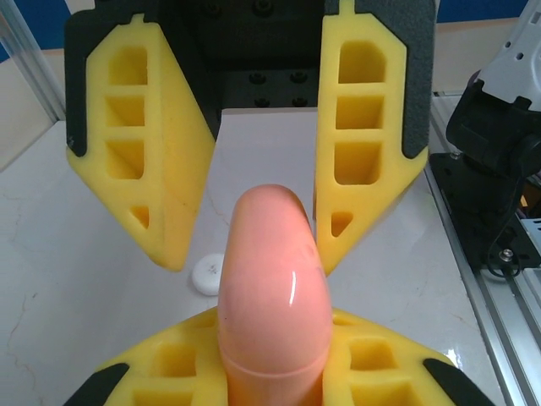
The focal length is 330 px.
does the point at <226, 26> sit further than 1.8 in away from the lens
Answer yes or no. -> yes
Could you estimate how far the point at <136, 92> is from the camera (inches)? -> The point at <136, 92> sits about 3.3 in away.
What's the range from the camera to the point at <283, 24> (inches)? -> 4.2 in or so.
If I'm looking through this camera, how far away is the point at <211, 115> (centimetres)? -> Its depth is about 13.1 cm.
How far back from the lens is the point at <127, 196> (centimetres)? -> Close to 8.4 cm.
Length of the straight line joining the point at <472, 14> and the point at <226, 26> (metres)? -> I'd say 0.617 m.
